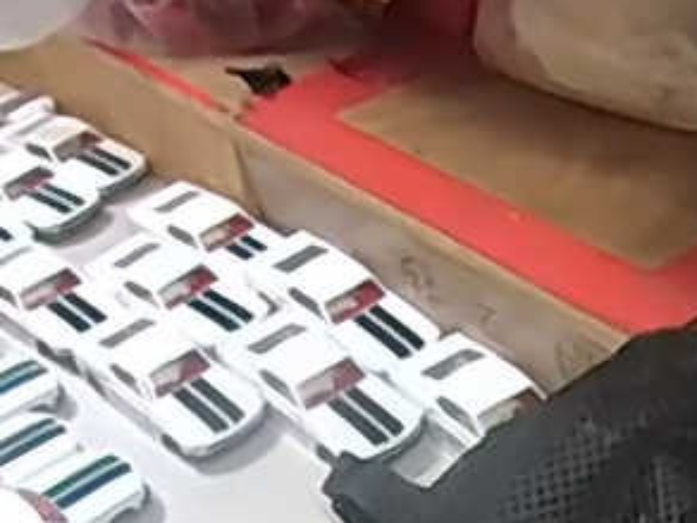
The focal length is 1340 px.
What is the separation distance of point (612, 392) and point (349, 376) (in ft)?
0.979

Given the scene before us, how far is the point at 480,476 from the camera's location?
41.7 centimetres

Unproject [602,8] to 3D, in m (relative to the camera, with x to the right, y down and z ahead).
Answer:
(0.139, -0.139, 0.729)

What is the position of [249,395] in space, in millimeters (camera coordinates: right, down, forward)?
(-53, 71, 719)

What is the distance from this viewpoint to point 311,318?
0.757 metres

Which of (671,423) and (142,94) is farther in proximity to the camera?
(142,94)

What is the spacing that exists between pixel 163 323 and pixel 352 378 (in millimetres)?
122

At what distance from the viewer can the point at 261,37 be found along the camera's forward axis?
34.92 inches

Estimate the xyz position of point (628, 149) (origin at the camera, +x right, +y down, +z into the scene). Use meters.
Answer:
(0.156, -0.062, 0.740)

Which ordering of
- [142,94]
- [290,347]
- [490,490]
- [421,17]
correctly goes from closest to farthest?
[490,490] < [290,347] < [421,17] < [142,94]

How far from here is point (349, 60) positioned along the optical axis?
83.8cm

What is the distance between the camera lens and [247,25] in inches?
34.79

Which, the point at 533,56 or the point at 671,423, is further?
the point at 533,56

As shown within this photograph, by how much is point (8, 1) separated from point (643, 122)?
433 mm

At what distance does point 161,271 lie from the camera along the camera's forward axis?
81.9 cm

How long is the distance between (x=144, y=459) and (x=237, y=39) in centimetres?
31.2

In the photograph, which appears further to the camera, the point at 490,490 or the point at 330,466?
the point at 330,466

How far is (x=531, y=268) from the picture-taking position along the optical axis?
696 millimetres

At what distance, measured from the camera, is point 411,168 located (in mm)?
744

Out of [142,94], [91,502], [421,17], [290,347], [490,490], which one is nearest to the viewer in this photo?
[490,490]

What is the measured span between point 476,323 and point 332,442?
4.23 inches

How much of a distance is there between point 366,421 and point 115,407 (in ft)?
0.457

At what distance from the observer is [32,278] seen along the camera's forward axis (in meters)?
0.832
